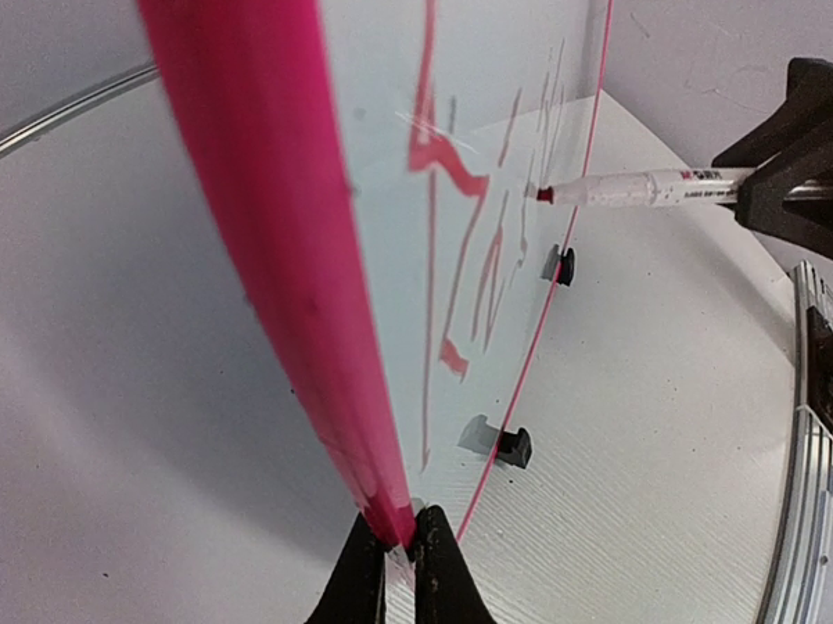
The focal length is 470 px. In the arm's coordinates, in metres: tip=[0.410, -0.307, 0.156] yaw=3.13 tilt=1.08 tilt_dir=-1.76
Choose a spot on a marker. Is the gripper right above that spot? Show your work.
Marker: pixel (661, 187)
Where the gripper would land: (309, 546)
Gap right in the image: about 0.055 m
Gap up in the image: about 0.075 m
Image right, in the arm's axes = (cos(yaw), sin(yaw)) = (cos(3.13), sin(3.13)) = (-1.000, 0.012)
Image up, in the arm's axes = (-sin(yaw), cos(yaw)) = (-0.012, -1.000)
Move = gap right * image right + gap up * image up = 0.055 * (-1.000, 0.012) + 0.075 * (-0.012, -1.000) = (-0.056, -0.074) m
Goal = tip + move = (0.410, -0.307) + (-0.056, -0.074) = (0.354, -0.381) m
Distance to move = sqrt((-0.056)^2 + (-0.074)^2) = 0.093 m
Lined up (within 0.02 m)? 0.093 >= 0.02, so no
